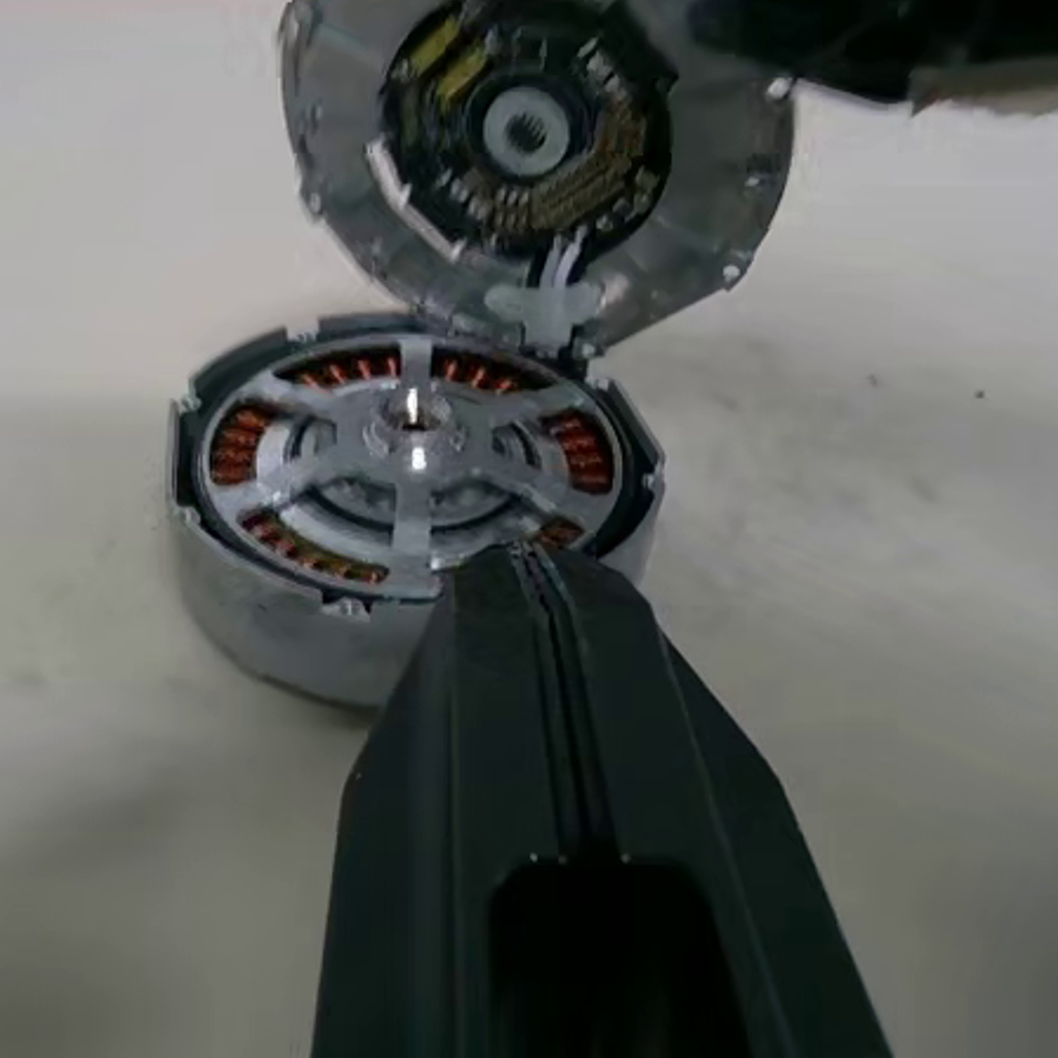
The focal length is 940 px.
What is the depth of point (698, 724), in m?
0.068
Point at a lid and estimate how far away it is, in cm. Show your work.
Pixel: (526, 151)
Opposite edges: (293, 141), (790, 141)
Size in the image = 790 - 293 = 497 px
Actual size ≈ 7.8 cm
Depth = focal length × actual size / size in the image = 940 × 7.8 / 497 = 14.8 cm
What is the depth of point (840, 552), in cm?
17.7
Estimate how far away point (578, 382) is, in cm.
17.0
